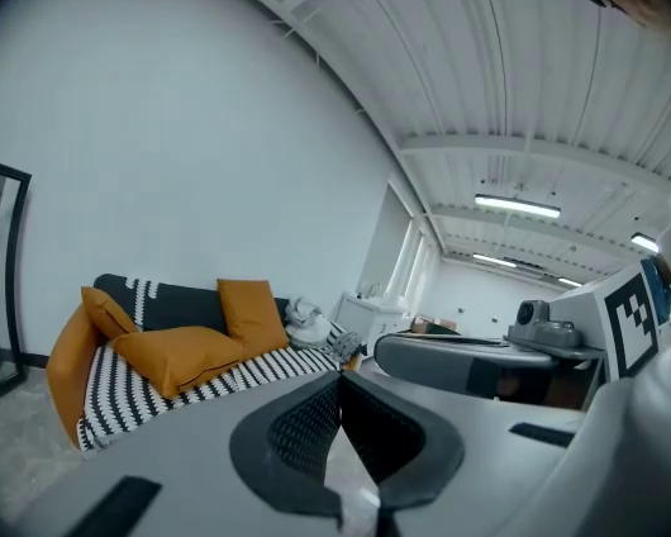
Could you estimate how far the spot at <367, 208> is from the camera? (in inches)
88.9 in

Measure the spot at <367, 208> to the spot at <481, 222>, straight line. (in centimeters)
248.1 cm

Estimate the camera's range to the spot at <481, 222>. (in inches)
119.3 in

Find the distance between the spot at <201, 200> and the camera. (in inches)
38.9 in

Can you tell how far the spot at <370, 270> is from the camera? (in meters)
2.779 m

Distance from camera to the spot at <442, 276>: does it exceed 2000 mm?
yes

